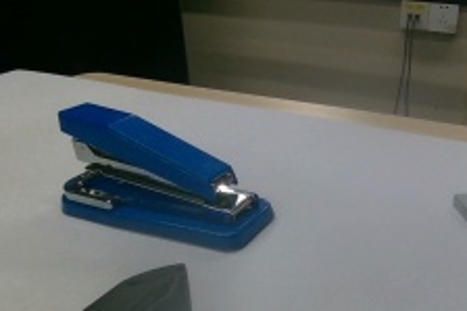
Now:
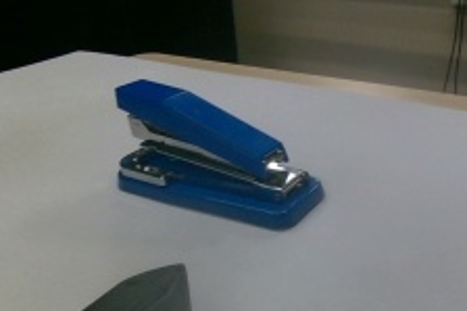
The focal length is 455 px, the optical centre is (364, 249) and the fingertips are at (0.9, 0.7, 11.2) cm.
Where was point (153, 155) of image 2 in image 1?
[99, 178]
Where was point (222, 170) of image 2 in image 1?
[170, 193]
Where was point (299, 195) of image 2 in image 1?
[248, 216]
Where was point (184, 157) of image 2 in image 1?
[131, 180]
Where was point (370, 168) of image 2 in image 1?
[319, 189]
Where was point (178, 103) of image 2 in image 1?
[124, 127]
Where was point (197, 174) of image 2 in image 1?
[144, 197]
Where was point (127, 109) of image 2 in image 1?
[70, 132]
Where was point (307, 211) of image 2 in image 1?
[257, 232]
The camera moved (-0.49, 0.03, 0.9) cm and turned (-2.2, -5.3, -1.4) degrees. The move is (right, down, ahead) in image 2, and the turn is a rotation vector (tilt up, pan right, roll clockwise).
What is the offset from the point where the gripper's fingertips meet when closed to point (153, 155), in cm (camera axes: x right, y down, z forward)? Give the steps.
Same point in image 1: (99, 178)
Lens distortion: small
Corrected for the turn = (99, 178) rotated by (2.2, 5.3, 1.4) degrees = (153, 158)
Parallax in y = 158 - 155 = 3 px, too small to triangulate
Depth ≈ 28.7 cm
Right of the camera = (x - centre x) · depth / focal length = (153 - 364) · 28.7 / 455 = -13.3 cm
Down from the camera = (y - centre y) · depth / focal length = (155 - 249) · 28.7 / 455 = -5.9 cm
Offset = (right, down, depth) - fingertips = (-13.3, -5.9, 28.7) - (0.9, 0.7, 11.2) = (-14.2, -6.6, 17.5) cm
Between the fingers? no
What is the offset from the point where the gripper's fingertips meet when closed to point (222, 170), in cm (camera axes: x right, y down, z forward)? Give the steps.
Same point in image 1: (170, 193)
Lens distortion: small
Corrected for the turn = (170, 193) rotated by (2.2, 5.3, 1.4) degrees = (219, 173)
Parallax in x = 219 - 222 = -3 px, too small to triangulate
Depth ≈ 26.8 cm
Right of the camera = (x - centre x) · depth / focal length = (222 - 364) · 26.8 / 455 = -8.4 cm
Down from the camera = (y - centre y) · depth / focal length = (170 - 249) · 26.8 / 455 = -4.7 cm
Offset = (right, down, depth) - fingertips = (-8.4, -4.7, 26.8) - (0.9, 0.7, 11.2) = (-9.3, -5.4, 15.6) cm
Between the fingers? no
